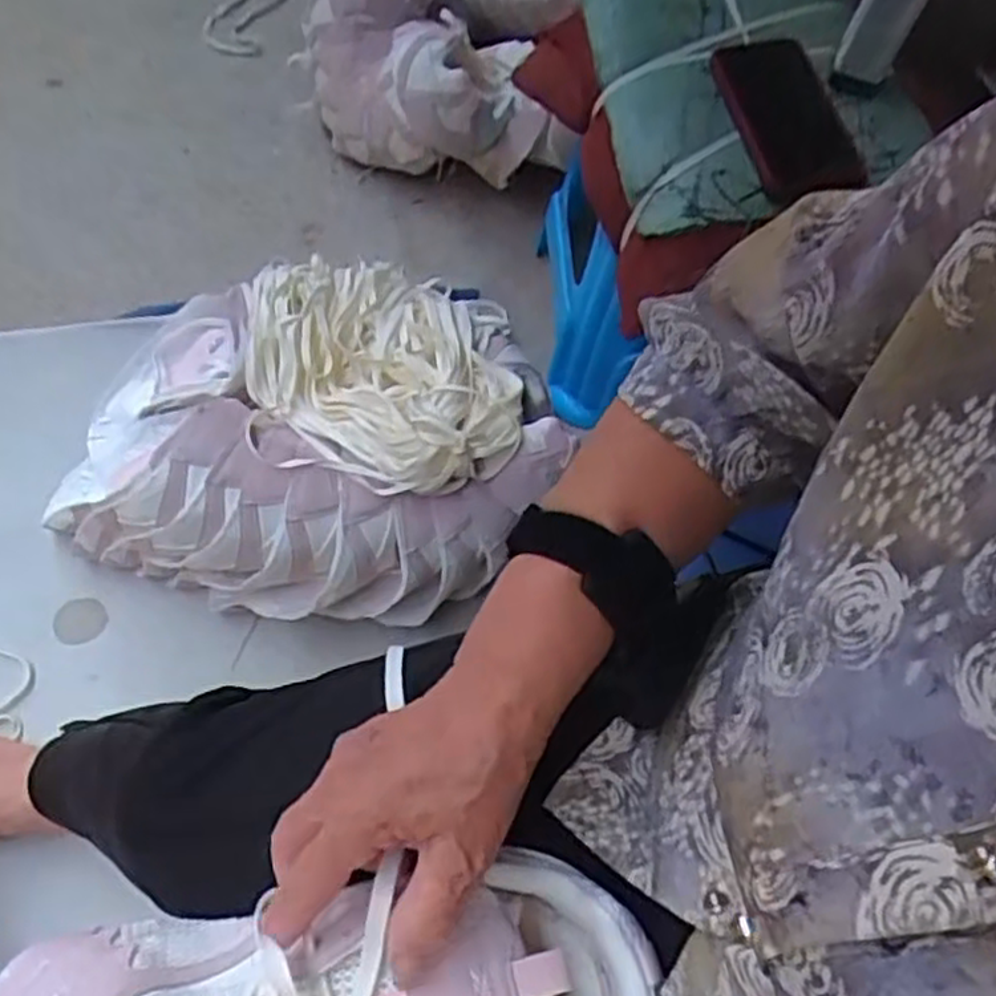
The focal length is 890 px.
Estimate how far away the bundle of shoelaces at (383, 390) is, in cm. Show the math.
Opposite edges: (245, 317), (522, 433)
Actual size parallel to the image plane ≈ 27.3 cm
Apparent size = √((522 − 245)² + (433 − 317)²) = 300 px
Depth = focal length × actual size / apparent size = 890 × 27.3 / 300 = 81.0 cm
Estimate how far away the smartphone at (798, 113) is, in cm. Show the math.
Opposite edges: (754, 41), (821, 191)
Actual size parallel to the image plane ≈ 14.0 cm
Apparent size = √((821 − 754)² + (191 − 41)²) = 164 px
Depth = focal length × actual size / apparent size = 890 × 14.0 / 164 = 76.0 cm
